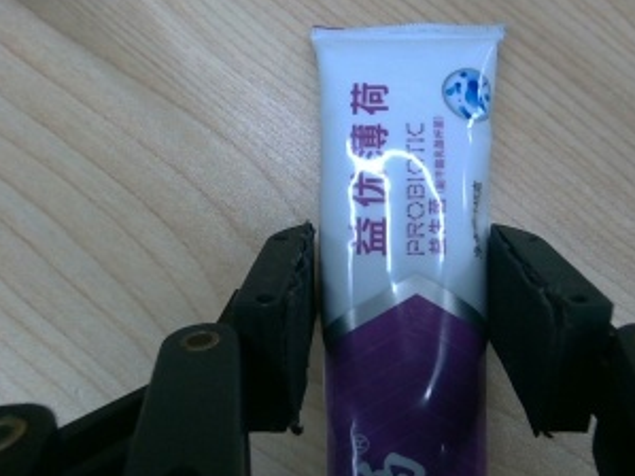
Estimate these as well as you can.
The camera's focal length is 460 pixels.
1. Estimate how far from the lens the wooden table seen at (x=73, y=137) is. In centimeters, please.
I'd say 12.2 centimeters.
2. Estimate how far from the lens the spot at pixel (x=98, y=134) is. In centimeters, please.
I'd say 12.1 centimeters.
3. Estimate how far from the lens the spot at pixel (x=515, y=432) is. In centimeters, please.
I'd say 10.5 centimeters.
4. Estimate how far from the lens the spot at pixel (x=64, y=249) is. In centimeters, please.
I'd say 11.9 centimeters.
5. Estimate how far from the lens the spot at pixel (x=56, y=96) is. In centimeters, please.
I'd say 12.3 centimeters.
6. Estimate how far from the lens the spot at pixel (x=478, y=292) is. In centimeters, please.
I'd say 8.1 centimeters.
